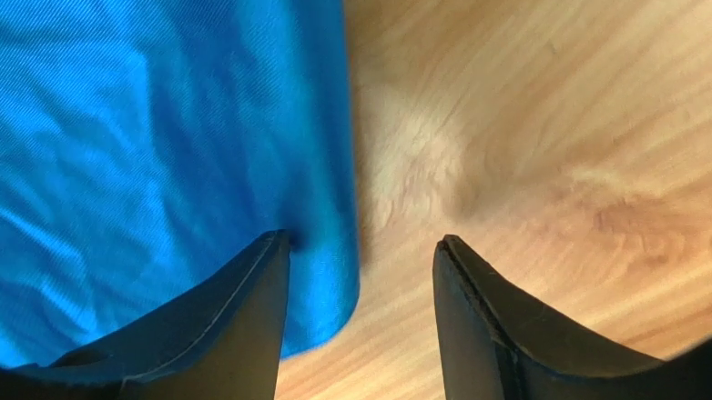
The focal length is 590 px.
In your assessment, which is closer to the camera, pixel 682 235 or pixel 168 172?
pixel 682 235

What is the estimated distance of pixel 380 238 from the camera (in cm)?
16.9

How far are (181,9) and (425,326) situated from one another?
4.69 inches

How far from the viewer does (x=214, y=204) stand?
170 millimetres

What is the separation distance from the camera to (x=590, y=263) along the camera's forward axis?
0.512 feet

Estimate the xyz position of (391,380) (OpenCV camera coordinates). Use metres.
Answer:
(0.013, 0.065, 0.214)

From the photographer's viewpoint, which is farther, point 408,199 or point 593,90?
point 408,199

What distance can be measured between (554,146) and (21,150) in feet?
0.498

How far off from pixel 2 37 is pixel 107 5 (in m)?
0.037

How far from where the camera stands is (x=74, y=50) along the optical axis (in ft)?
0.485

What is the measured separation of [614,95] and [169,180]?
0.118m

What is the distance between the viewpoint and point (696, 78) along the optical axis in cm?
11.7

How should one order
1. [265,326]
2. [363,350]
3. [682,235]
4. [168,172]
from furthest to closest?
1. [363,350]
2. [168,172]
3. [682,235]
4. [265,326]

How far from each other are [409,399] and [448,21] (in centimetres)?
14.8

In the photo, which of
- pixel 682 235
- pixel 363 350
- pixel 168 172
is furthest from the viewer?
pixel 363 350

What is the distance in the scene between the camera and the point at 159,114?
15.4 cm

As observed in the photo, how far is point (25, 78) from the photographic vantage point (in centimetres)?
15.7

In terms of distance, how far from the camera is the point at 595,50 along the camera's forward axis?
11.9cm

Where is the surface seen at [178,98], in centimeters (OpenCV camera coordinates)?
(-4.5, -2.6, 14.9)

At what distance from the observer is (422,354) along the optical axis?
19.9 centimetres

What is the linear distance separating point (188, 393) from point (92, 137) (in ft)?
0.387

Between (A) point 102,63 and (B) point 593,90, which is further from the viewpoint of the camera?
(A) point 102,63

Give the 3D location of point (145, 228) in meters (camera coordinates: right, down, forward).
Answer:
(-0.066, 0.009, 0.184)
